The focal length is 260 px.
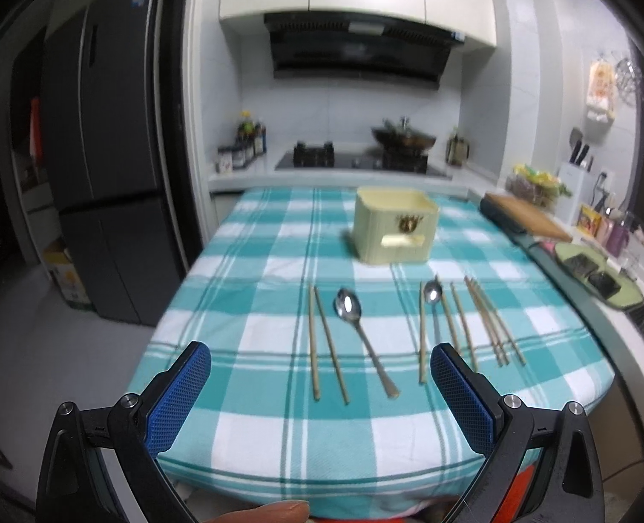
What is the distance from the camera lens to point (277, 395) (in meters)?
0.285

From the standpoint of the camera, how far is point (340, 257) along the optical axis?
555 millimetres

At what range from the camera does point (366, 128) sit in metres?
1.326

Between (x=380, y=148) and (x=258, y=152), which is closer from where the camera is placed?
(x=258, y=152)

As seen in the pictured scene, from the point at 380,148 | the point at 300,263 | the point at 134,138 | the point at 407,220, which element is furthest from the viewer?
the point at 380,148

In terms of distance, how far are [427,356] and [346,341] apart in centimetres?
12.1

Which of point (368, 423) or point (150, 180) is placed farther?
point (150, 180)

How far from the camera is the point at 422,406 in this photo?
26.8 centimetres

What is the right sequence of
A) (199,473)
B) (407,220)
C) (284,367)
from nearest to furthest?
(199,473) → (284,367) → (407,220)

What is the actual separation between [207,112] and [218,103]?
0.146 metres

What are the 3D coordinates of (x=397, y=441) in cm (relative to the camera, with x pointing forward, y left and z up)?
(23.1, -8.4, -19.7)

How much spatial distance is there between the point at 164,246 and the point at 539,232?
4.419 feet

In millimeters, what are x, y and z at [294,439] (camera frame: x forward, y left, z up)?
(236, 30, -192)

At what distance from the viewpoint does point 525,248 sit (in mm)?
591

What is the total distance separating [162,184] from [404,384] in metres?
0.996

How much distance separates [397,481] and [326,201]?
0.781m

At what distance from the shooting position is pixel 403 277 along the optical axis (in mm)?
499

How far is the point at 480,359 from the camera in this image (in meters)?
0.321

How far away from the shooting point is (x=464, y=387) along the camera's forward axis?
0.251 feet

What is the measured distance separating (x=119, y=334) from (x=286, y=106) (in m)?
1.646

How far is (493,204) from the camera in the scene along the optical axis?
744 millimetres

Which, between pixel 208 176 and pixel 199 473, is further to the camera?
pixel 208 176

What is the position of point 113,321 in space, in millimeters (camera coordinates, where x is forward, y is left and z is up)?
(1268, 1343, -377)
